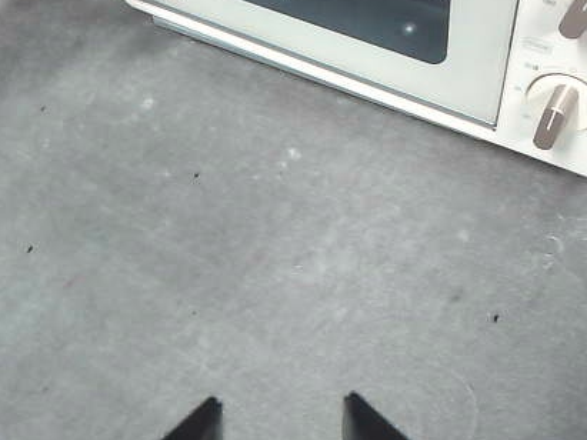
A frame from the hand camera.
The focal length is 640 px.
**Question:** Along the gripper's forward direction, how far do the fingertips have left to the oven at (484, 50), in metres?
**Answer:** 0.242 m

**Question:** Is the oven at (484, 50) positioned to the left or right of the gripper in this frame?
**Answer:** Right

